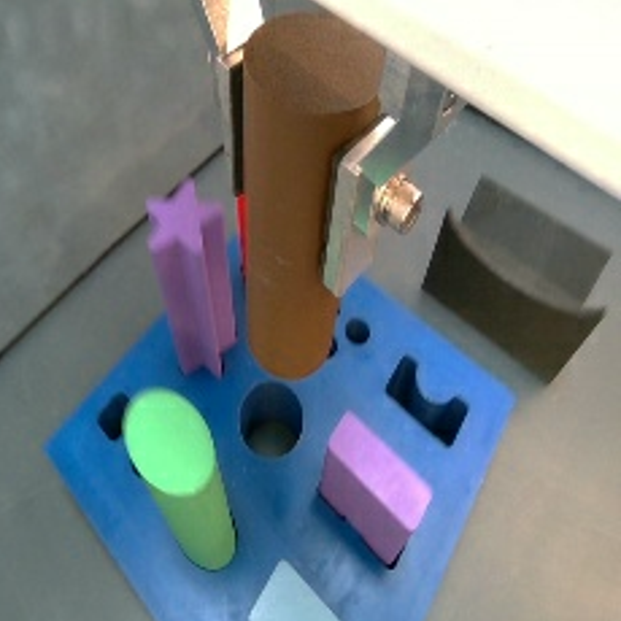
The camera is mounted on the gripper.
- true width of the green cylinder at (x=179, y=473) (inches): 1.1
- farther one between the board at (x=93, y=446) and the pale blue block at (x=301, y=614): board
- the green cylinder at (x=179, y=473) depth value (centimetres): 16.6
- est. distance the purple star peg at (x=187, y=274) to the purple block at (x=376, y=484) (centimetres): 13.2
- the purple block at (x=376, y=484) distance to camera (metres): 0.213
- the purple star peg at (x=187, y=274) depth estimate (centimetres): 23.9
